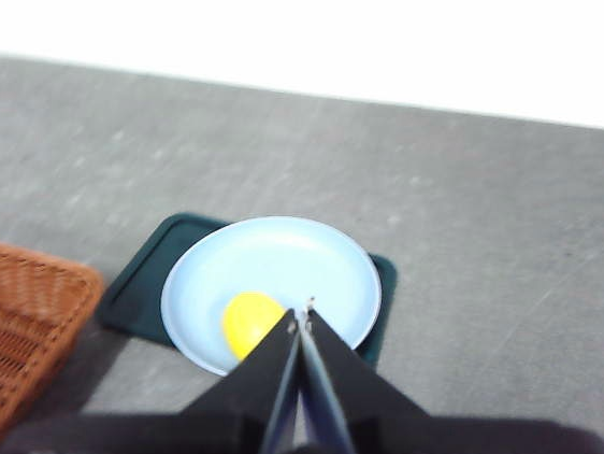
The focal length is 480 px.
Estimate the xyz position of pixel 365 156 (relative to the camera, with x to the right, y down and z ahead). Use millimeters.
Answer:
(88, -97, 664)

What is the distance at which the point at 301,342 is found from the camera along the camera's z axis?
4.37 inches

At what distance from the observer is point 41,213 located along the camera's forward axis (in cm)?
57.9

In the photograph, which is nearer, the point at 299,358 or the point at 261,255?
the point at 299,358

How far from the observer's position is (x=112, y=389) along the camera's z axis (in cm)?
41.0

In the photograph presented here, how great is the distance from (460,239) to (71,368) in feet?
1.351

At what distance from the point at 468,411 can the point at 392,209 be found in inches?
10.04

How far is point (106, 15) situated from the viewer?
802 millimetres

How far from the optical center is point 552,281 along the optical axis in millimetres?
497

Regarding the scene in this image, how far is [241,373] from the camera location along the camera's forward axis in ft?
0.303

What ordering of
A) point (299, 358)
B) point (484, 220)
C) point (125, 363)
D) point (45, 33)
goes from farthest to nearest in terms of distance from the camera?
point (45, 33)
point (484, 220)
point (125, 363)
point (299, 358)

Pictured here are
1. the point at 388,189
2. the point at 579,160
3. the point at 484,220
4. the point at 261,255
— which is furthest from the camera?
the point at 579,160

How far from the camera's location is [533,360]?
429mm

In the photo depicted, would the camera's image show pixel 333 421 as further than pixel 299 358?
No

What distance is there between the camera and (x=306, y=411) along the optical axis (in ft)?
0.390

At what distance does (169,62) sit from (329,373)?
832 mm

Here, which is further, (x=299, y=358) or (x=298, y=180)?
(x=298, y=180)

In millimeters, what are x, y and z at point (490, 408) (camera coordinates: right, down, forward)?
(153, 148, 397)

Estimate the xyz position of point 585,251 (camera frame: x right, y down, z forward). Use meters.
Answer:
(0.307, 0.026, 0.529)

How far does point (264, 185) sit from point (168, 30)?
1.188ft

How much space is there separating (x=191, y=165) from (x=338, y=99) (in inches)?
10.82

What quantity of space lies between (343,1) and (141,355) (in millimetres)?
549

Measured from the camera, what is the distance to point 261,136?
0.703m
